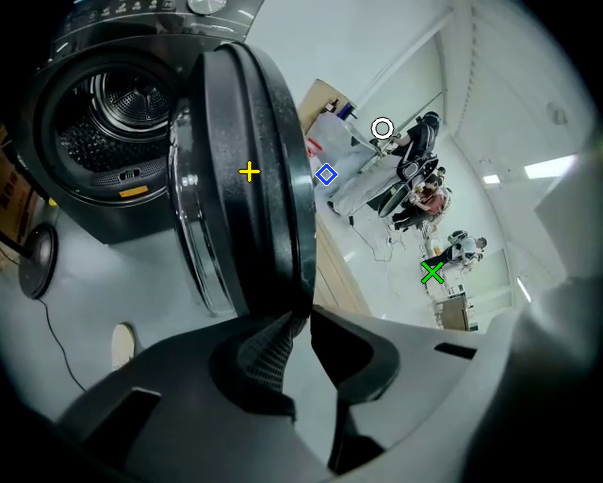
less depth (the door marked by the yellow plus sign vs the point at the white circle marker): The door marked by the yellow plus sign
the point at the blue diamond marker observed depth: 1.23 metres
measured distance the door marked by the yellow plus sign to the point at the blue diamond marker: 1.33 metres
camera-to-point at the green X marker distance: 2.88 metres
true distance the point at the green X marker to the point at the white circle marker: 3.57 metres
